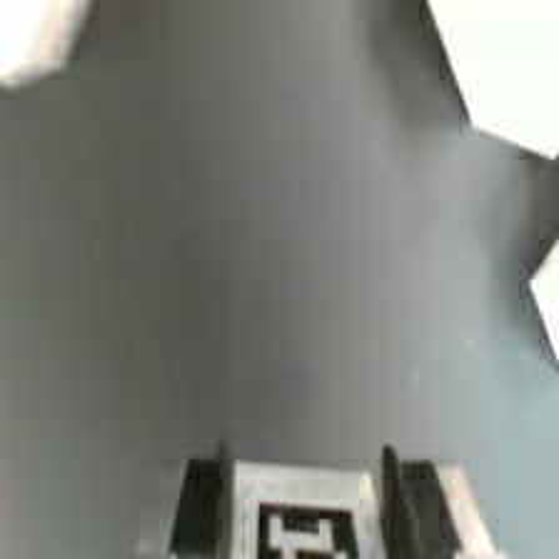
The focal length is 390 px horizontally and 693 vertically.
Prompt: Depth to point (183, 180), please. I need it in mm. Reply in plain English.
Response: Its depth is about 109mm.

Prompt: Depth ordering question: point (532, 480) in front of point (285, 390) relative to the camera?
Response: No.

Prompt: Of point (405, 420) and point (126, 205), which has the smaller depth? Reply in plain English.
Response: I'd say point (126, 205).

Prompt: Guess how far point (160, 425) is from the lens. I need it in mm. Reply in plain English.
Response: Somewhere near 123mm.

